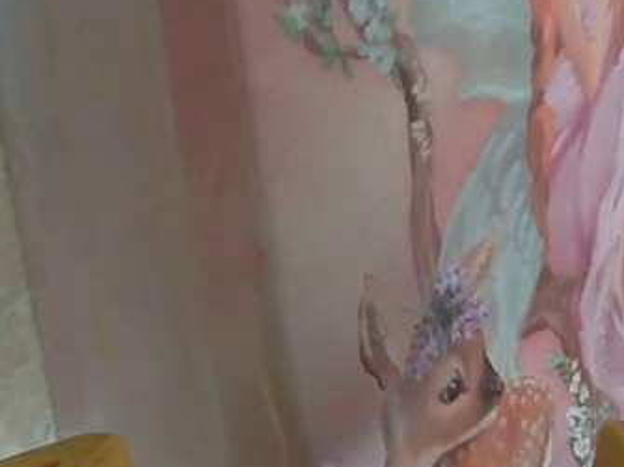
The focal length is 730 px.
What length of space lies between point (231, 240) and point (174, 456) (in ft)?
0.14

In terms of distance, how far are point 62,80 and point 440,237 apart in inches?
2.42

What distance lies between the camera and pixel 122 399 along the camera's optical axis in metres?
0.12

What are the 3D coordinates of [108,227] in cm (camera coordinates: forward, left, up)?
(10.9, 3.0, 0.1)

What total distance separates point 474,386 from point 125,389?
2.13 inches

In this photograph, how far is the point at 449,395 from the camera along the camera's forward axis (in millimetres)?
106

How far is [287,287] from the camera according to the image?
84 mm

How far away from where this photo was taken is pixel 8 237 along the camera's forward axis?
146mm

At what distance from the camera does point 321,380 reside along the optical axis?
89 mm

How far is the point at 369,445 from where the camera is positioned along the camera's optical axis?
0.315 feet

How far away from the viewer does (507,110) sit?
10.8 cm

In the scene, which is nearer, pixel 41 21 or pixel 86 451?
pixel 86 451

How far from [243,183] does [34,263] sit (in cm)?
7.9

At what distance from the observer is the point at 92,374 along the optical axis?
12.9 cm

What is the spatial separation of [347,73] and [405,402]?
0.148 ft

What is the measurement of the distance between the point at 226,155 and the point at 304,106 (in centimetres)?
1.1

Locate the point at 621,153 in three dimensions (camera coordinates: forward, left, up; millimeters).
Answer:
(132, -58, 15)

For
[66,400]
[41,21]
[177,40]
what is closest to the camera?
[177,40]

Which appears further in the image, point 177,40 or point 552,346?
point 552,346

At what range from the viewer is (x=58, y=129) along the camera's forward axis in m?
0.12

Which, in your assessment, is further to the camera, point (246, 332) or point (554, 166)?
point (554, 166)

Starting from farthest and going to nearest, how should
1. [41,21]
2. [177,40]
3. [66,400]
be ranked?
1. [66,400]
2. [41,21]
3. [177,40]

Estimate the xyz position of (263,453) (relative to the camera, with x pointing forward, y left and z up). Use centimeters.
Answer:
(9.0, 0.6, -2.6)
